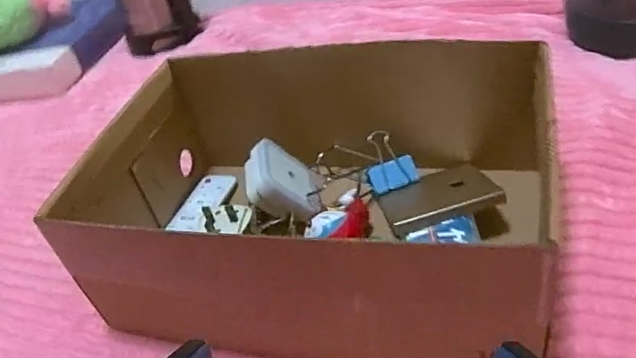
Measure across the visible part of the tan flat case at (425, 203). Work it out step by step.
Real size ≈ 9.1 cm
Edges: (385, 219), (490, 179)
Size in the image = √((490 − 385)² + (219 − 179)²) = 112 px
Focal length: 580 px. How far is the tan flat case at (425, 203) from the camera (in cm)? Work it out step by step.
Depth = focal length × real size ÷ size in the image = 580 × 9.1 ÷ 112 = 47.1 cm
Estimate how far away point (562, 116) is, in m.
0.54
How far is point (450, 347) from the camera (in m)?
0.34
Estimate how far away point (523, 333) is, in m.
0.31
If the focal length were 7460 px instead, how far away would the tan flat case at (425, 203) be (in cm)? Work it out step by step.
Depth = focal length × real size ÷ size in the image = 7460 × 9.1 ÷ 112 = 606.1 cm
